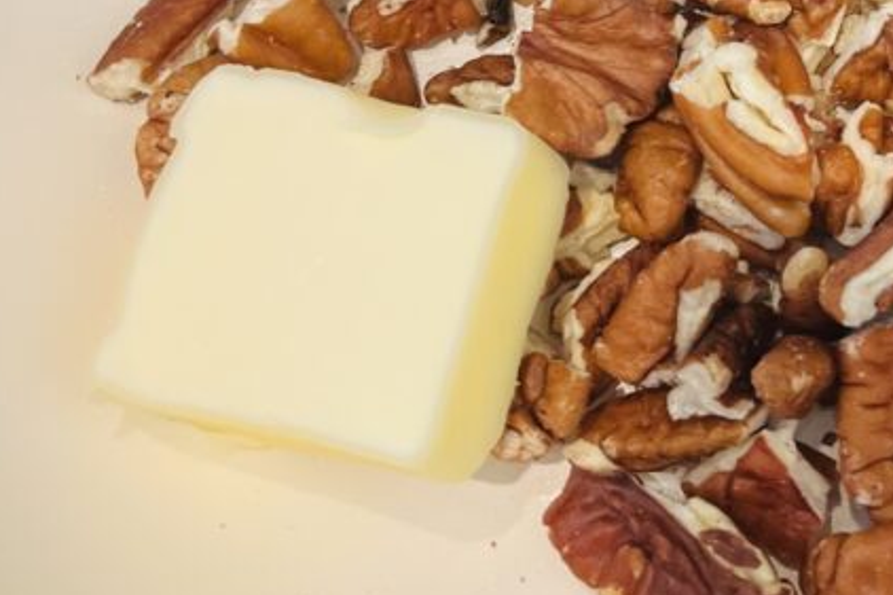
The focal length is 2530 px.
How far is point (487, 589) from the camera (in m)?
0.240
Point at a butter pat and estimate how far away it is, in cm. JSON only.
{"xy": [337, 272], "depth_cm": 23.3}
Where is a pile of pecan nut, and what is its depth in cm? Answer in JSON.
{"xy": [741, 39], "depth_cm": 24.9}
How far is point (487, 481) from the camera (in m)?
0.244
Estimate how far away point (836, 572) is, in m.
0.232
